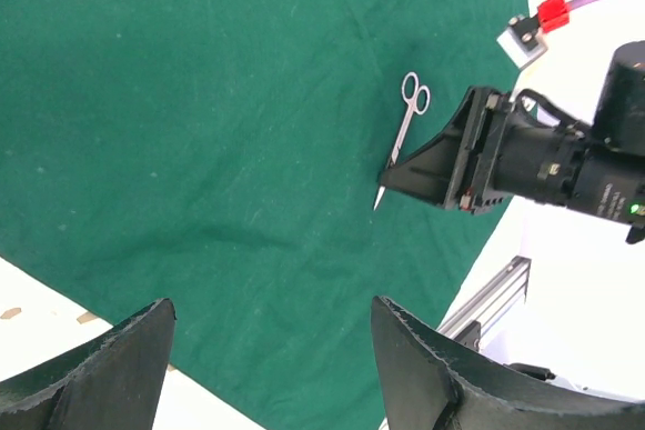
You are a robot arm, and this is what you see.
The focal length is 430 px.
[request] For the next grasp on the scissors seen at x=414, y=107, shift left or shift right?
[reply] Right
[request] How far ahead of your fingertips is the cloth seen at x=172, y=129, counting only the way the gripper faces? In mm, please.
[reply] 141 mm
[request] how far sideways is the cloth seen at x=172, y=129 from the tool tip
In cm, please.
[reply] 6.6 cm to the left
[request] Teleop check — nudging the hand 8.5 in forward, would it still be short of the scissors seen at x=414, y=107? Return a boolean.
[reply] True
